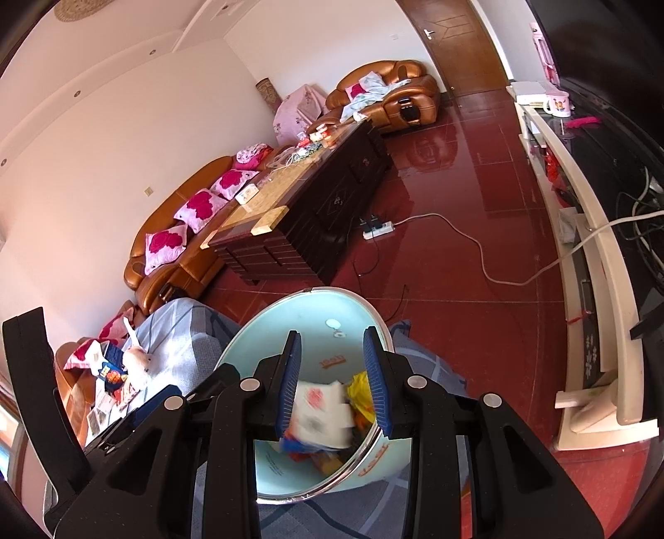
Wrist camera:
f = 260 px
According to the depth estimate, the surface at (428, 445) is 5.0 centimeters from the camera.
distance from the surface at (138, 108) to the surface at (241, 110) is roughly 160.3 centimeters
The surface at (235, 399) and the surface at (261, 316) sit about 23.3 centimeters from each other.
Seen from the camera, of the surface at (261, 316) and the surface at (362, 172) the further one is the surface at (362, 172).
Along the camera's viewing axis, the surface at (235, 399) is 6.8 centimeters out.
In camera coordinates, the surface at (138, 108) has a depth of 207.8 centimeters.
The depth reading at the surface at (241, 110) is 318.3 centimeters.
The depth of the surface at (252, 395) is 7.1 centimeters.
